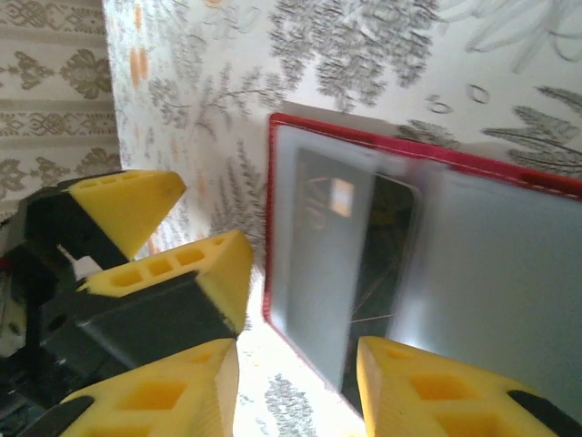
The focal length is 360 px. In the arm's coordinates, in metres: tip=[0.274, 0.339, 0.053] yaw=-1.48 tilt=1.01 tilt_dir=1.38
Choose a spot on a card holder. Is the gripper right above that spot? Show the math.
Card holder: pixel (509, 173)
Spot straight below the gripper: (388, 318)
Offset right in the image ≈ 0.030 m
Offset up in the image ≈ 0.046 m
Image right, in the arm's axes = (cos(yaw), sin(yaw)) = (cos(-1.48), sin(-1.48)) = (0.091, -0.996)
Image up, in the arm's axes = (-sin(yaw), cos(yaw)) = (0.996, 0.091)
Move = offset right · image right + offset up · image up = 0.030 · (0.091, -0.996) + 0.046 · (0.996, 0.091) = (0.049, -0.026) m
Goal = tip + move = (0.274, 0.339) + (0.049, -0.026) = (0.323, 0.313) m
Length of the move = √(0.049² + (-0.026)²) = 0.055 m
Lined up (within 0.02 m)? 0.055 ≥ 0.02, so no
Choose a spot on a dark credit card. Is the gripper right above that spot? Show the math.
Dark credit card: pixel (338, 272)
Spot straight below the gripper: (388, 318)
Offset right in the image ≈ -0.022 m
Offset up in the image ≈ 0.009 m
Image right, in the arm's axes = (cos(yaw), sin(yaw)) = (cos(-1.48), sin(-1.48)) = (0.091, -0.996)
Image up, in the arm's axes = (-sin(yaw), cos(yaw)) = (0.996, 0.091)
Move = offset right · image right + offset up · image up = -0.022 · (0.091, -0.996) + 0.009 · (0.996, 0.091) = (0.007, 0.023) m
Goal = tip + move = (0.274, 0.339) + (0.007, 0.023) = (0.281, 0.362) m
Length of the move = √(0.007² + 0.023²) = 0.024 m
Lined up (within 0.02 m)? 0.024 ≥ 0.02, so no
